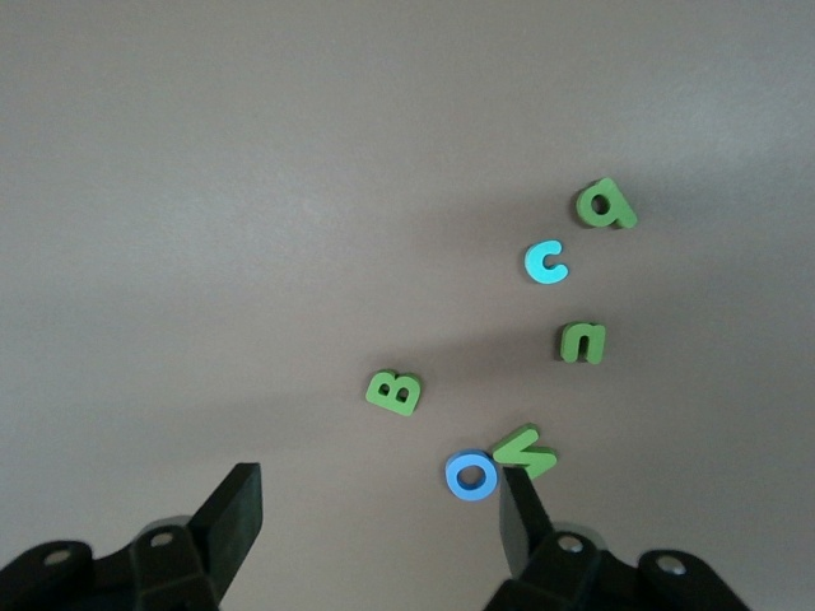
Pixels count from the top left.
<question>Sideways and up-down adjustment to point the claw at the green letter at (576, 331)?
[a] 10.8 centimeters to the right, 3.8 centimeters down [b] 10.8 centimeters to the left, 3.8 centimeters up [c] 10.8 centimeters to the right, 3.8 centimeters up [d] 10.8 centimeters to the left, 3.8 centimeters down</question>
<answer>[c] 10.8 centimeters to the right, 3.8 centimeters up</answer>
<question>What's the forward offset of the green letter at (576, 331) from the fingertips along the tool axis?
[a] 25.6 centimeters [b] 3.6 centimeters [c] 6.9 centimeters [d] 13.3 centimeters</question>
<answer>[d] 13.3 centimeters</answer>
